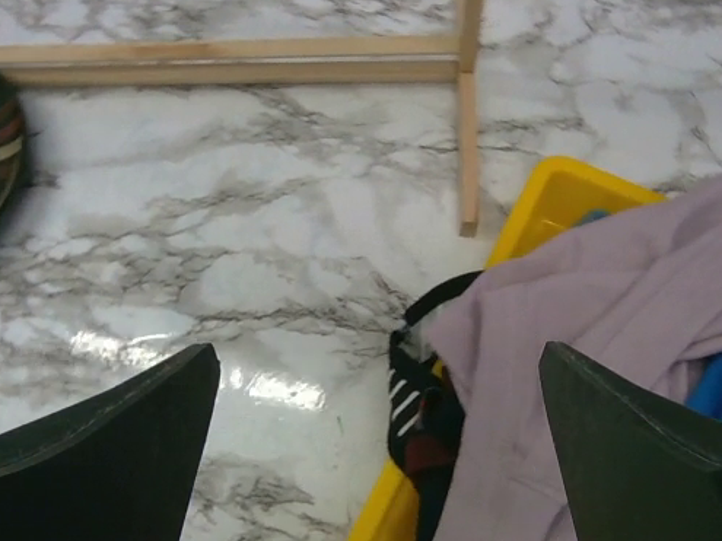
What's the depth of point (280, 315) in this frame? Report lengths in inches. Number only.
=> 15.8
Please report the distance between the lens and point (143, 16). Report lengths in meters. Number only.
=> 0.511
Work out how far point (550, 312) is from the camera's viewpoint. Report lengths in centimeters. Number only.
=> 25.6
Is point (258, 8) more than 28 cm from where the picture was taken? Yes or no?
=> yes
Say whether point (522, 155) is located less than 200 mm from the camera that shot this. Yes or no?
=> no
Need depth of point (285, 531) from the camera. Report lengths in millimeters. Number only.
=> 352
